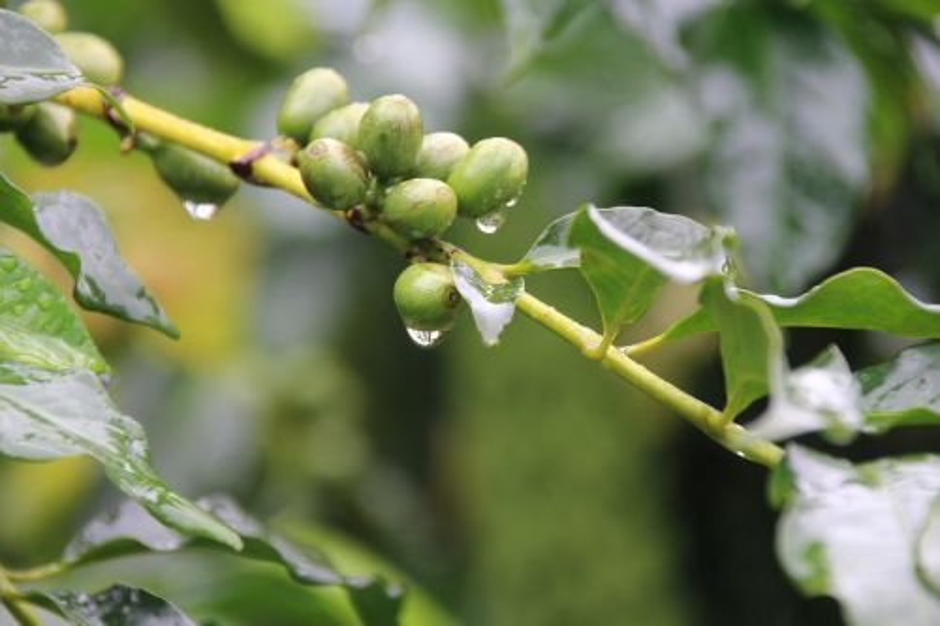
Tell me how far into the scene the thin branch sits, measured from the camera. Give it in cm. 32.8cm
depth of the cluster of green berries near [399, 177]
Give it in cm. 34.7cm
Which one is more distant from the lens: the surface at [405, 220] or the surface at [922, 516]? The surface at [405, 220]
What depth would a depth sensor at the camera report for the green leaf near [256, 546] in cm? 37.7cm
Depth of the unripe coffee cherry near [194, 173] from the viewer in cm? 37.4cm
